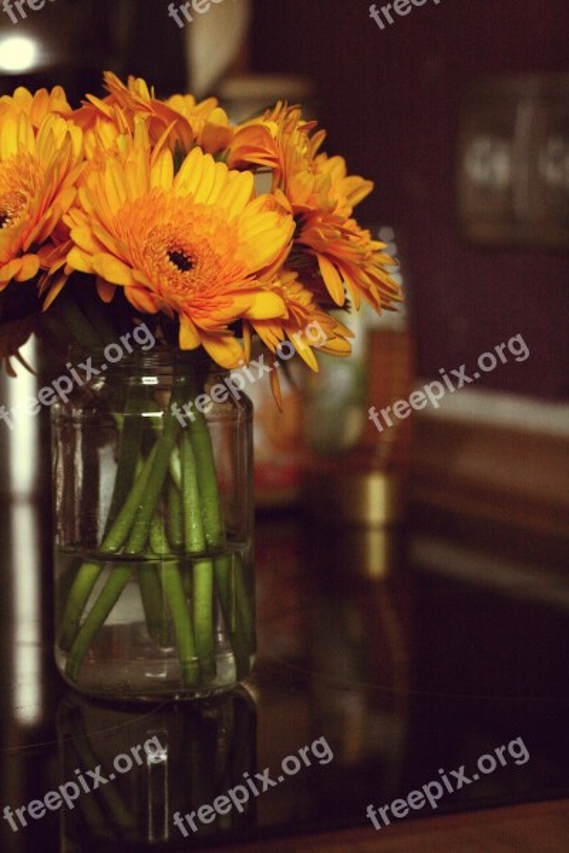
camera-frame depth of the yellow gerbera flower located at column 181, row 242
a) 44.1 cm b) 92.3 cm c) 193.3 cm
b
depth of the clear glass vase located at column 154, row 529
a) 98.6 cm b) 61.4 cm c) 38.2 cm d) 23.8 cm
a
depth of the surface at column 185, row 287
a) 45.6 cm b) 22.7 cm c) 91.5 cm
c
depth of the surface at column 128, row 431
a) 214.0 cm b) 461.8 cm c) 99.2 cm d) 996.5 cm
c
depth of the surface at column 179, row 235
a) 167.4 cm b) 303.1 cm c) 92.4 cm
c
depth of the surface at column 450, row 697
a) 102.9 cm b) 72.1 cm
a
